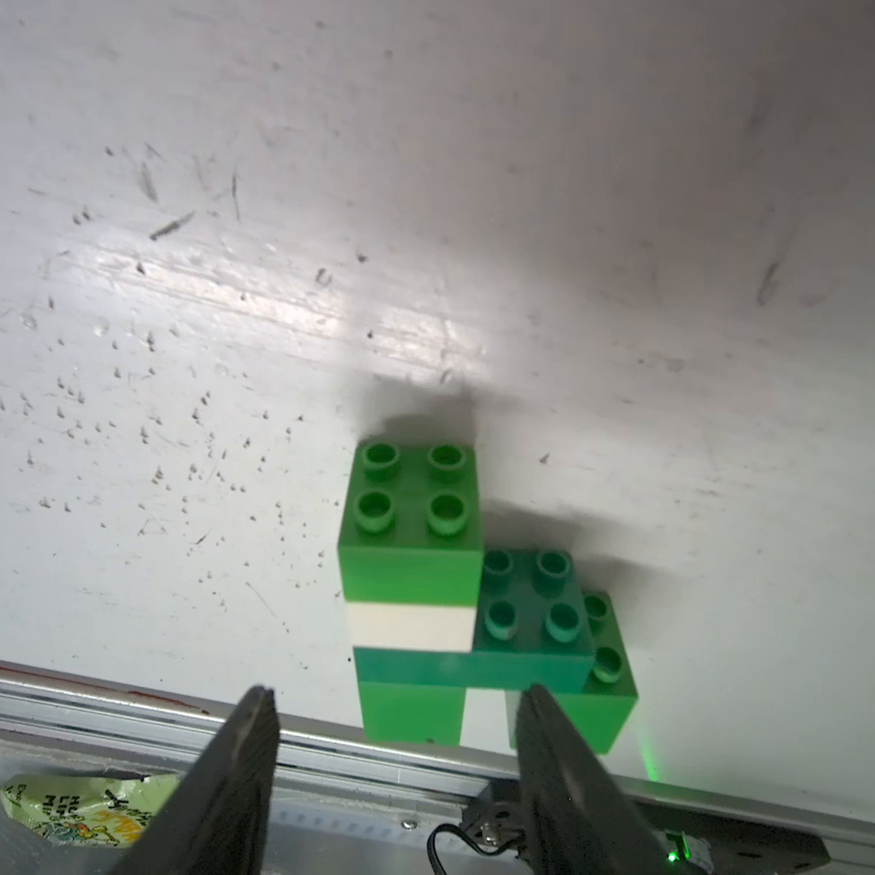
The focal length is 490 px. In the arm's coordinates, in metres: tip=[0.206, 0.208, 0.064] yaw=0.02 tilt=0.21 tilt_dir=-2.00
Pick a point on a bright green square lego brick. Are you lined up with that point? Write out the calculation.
Bright green square lego brick: at (413, 526)
Going straight down, the gripper lands at: (410, 595)
Gap right in the picture ≈ -0.001 m
Gap up in the picture ≈ 0.015 m
Picture right, in the arm's axes = (cos(yaw), sin(yaw)) = (cos(0.02), sin(0.02)) = (1.000, 0.020)
Picture up, in the arm's axes = (-sin(yaw), cos(yaw)) = (-0.020, 1.000)
Move = gap right × picture right + gap up × picture up = -0.001 × (1.000, 0.020) + 0.015 × (-0.020, 1.000) = (-0.001, 0.015) m
Target = tip + move = (0.206, 0.208) + (-0.001, 0.015) = (0.205, 0.223) m
Distance to move = √((-0.001)² + 0.015²) = 0.015 m
Lined up (within 0.02 m)? 0.015 < 0.02, so yes
